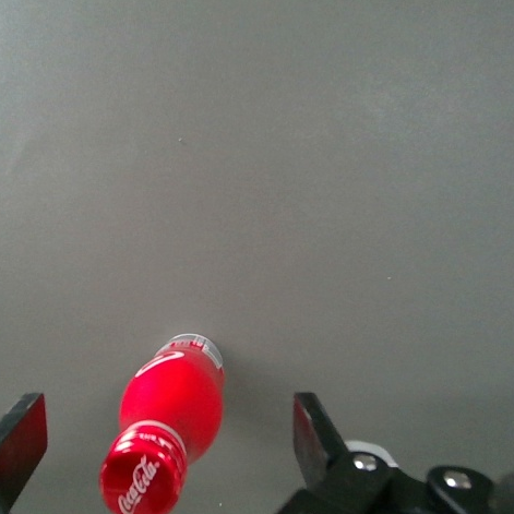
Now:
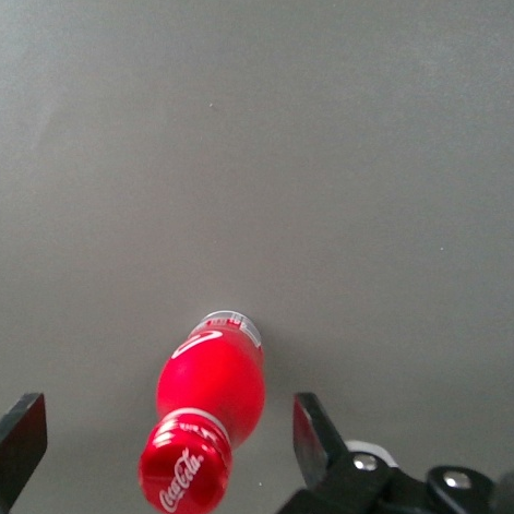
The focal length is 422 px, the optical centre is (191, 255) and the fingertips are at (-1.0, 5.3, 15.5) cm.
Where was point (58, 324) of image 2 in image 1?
[25, 345]
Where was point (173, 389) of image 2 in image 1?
[136, 404]
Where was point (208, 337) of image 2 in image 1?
[171, 357]
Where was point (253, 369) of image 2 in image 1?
[212, 388]
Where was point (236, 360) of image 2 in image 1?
[195, 379]
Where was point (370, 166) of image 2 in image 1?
[325, 200]
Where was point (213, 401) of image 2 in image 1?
[171, 414]
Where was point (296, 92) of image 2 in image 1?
[259, 131]
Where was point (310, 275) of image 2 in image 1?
[270, 301]
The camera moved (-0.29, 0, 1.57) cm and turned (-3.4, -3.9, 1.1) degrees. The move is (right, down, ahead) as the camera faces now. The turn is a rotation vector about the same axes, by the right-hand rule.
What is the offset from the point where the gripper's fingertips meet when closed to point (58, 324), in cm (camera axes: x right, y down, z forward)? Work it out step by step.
Match in image 1: (25, 345)
Lens distortion: small
Without the rotation = (25, 345) rotated by (3.4, 3.9, -1.1) degrees = (60, 320)
Parallax in y = 320 − 324 = -4 px, too small to triangulate
Estimated depth ≈ 32.5 cm
Right of the camera = (x − centre x) × depth / focal length = (58 − 191) × 32.5 / 422 = -10.2 cm
Down from the camera = (y − centre y) × depth / focal length = (324 − 255) × 32.5 / 422 = 5.3 cm
Offset = (right, down, depth) − fingertips = (-10.2, 5.3, 32.5) − (-1.0, 5.3, 15.5) = (-9.2, 0.0, 17.0) cm
Between the fingers? no
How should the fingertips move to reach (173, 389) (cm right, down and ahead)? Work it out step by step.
Match in image 1: (136, 404)
Lens distortion: small
Without the rotation = (136, 404) rotated by (3.4, 3.9, -1.1) degrees = (168, 376)
Parallax in y = 376 − 389 = -13 px
Pixels from centre = 376 − 255 = 121 px
Depth = (focal length × move down − pixels from centre × move ahead) / parallax = (422 × 0 − 121 × 1.57) / (-13) = (0 − 189.97) / (-13) = -189.97 / (-13) = 14.6 cm
Right of the camera = (x − centre x) × depth / focal length = (173 − 191) × 14.6 / 422 = -0.6 cm
Down from the camera = (y − centre y) × depth / focal length = (389 − 255) × 14.6 / 422 = 4.6 cm
Offset = (right, down, depth) − fingertips = (-0.6, 4.6, 14.6) − (-1.0, 5.3, 15.5) = (0.4, -0.7, -0.9) cm
Between the fingers? yes
